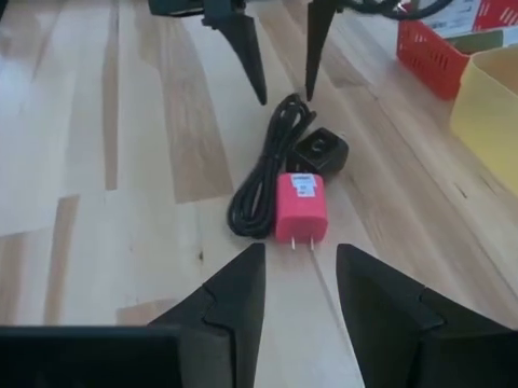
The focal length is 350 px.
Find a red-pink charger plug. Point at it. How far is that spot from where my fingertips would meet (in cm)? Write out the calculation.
Where the fingertips would meet: pixel (303, 255), depth: about 10.9 cm
Red-pink charger plug: pixel (301, 207), depth: about 22.9 cm
Ahead = object depth - fingertip depth = 22.9 - 10.9 = 12.0 cm
Right of the fingertips: about 1.1 cm
Down from the fingertips: about -1.1 cm
Straight-line distance = sqrt(ahead^2 + right^2 + down^2) = sqrt(12.0^2 + 1.1^2 + (-1.1)^2) = 12.1 cm
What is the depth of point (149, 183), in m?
0.281
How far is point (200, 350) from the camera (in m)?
0.041
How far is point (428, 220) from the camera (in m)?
0.268
